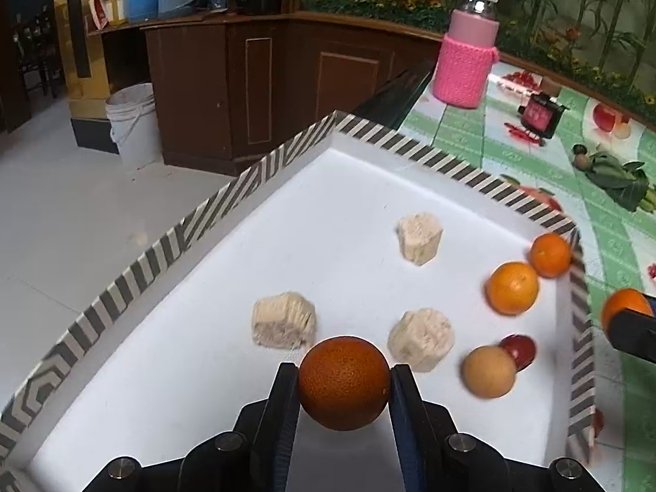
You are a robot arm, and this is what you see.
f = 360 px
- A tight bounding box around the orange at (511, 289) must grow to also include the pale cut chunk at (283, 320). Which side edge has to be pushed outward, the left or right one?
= left
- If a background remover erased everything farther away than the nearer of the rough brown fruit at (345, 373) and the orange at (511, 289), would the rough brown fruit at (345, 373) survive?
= yes
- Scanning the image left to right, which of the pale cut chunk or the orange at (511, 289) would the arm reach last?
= the orange
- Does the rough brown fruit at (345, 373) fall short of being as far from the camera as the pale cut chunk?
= yes
